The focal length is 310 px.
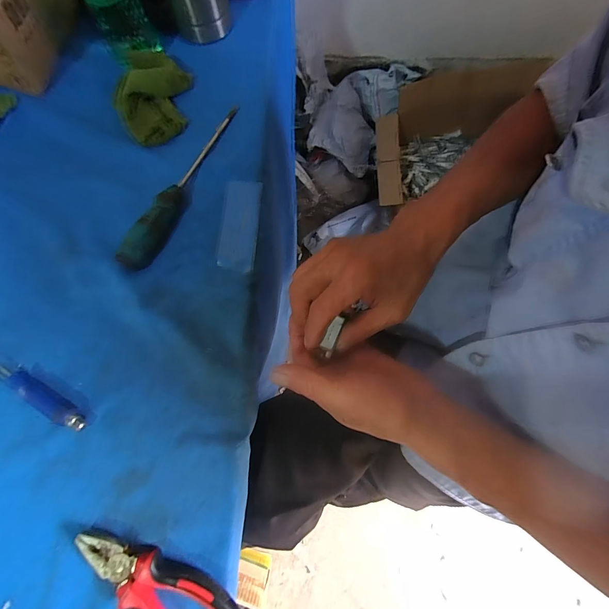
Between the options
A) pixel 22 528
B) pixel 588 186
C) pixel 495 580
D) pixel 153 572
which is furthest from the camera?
pixel 495 580

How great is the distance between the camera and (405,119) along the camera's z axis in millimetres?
891

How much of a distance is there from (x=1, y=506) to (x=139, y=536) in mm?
142

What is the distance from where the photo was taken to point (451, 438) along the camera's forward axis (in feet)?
0.744

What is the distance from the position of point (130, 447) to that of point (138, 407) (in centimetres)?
3.8

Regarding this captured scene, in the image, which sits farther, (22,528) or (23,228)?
(23,228)

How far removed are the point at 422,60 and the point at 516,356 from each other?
0.931 m

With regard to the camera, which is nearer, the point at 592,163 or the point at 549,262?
the point at 592,163

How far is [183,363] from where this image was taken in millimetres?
320

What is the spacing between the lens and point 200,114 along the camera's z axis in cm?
40.6

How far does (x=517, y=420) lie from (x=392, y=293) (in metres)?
0.155

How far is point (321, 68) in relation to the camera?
821 millimetres

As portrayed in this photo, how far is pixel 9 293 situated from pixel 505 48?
1188mm

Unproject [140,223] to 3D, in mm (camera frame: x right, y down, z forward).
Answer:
(-176, -87, 332)

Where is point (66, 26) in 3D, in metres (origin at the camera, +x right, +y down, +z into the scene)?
(-0.323, -0.379, 0.420)

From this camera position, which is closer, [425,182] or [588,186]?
[588,186]

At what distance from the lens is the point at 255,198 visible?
37.3cm

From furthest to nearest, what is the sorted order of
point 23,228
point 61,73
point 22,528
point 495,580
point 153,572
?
point 495,580
point 61,73
point 23,228
point 22,528
point 153,572

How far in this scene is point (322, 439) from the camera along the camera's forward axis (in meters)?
0.358

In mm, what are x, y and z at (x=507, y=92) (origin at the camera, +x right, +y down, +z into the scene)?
(573, -599, 873)

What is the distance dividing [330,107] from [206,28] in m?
0.541

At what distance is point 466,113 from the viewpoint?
2.973ft

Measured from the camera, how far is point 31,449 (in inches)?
12.06
